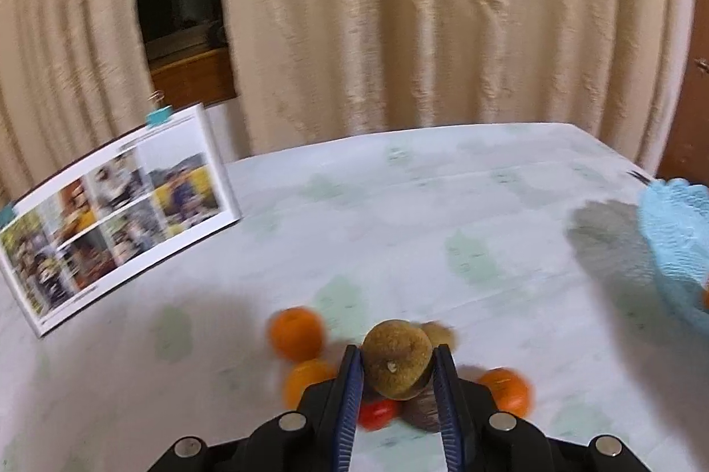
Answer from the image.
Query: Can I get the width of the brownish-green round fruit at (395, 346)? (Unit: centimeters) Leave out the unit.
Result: 2.3
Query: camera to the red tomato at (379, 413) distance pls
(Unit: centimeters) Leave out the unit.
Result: 19.2
